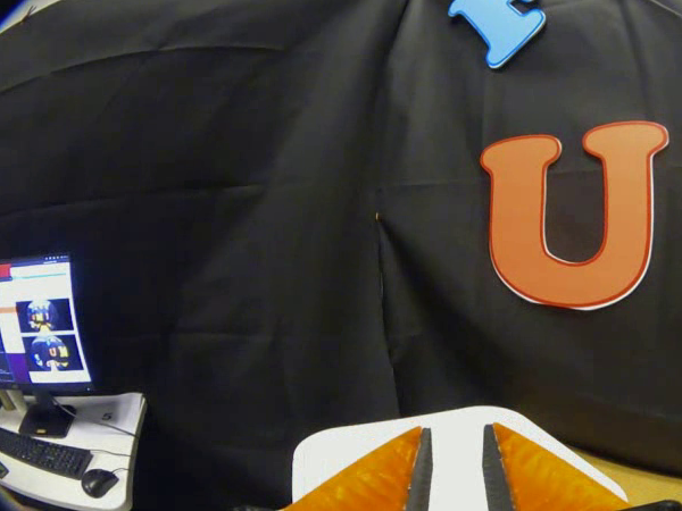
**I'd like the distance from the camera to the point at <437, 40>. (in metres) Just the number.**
0.684

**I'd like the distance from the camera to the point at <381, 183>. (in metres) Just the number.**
0.792

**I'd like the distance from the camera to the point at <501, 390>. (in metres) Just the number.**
0.531

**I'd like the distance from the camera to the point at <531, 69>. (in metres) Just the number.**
0.479

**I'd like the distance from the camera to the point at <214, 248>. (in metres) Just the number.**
0.762

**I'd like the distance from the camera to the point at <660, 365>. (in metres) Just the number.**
0.290

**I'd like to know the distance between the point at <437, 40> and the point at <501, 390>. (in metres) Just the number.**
0.850

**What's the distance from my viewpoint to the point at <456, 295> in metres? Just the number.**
0.601

